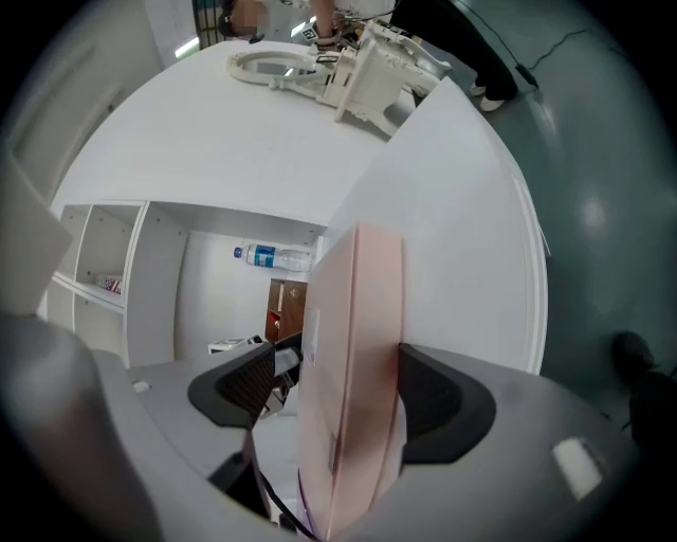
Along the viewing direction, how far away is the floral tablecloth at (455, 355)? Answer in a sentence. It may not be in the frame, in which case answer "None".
None

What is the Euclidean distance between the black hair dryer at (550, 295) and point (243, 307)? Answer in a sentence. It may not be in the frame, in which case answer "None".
None

Give a pixel on a pink folder, and its distance along the optical axis in centimeters. It may not be in the frame, in which case answer "None".
(354, 360), 7.5 centimeters

